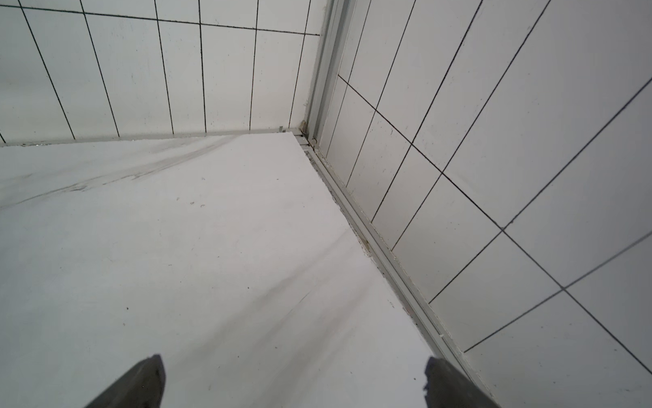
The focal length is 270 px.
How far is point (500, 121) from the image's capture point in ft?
0.868

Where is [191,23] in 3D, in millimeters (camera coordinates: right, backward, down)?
(-178, -349, -220)

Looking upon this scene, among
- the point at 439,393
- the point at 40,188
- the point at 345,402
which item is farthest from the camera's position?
the point at 40,188

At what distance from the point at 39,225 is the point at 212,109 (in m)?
0.271

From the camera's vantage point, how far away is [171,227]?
0.915 ft

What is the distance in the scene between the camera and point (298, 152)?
1.448 ft

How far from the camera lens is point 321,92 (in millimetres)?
475

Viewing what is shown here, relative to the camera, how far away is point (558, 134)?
231 millimetres

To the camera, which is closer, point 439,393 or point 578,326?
point 439,393

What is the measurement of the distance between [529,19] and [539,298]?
211mm

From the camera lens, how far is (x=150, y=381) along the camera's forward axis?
0.078 m

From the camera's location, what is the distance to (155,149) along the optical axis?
1.183ft

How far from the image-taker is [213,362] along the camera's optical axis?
7.94 inches

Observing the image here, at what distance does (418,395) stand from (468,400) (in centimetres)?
18.6

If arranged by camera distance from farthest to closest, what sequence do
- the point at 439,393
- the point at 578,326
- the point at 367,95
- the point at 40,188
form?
the point at 367,95 > the point at 40,188 > the point at 578,326 > the point at 439,393

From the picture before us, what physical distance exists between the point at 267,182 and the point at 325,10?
256mm

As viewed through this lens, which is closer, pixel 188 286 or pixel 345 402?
pixel 345 402

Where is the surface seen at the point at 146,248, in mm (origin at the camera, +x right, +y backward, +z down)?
(-182, -253, 42)

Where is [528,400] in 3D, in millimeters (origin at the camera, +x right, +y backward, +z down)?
(187, -271, 173)

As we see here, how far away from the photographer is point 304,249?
30.6 centimetres

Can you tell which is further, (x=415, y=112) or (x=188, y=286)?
(x=415, y=112)

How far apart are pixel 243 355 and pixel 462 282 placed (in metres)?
0.242

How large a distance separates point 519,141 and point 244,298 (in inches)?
10.74
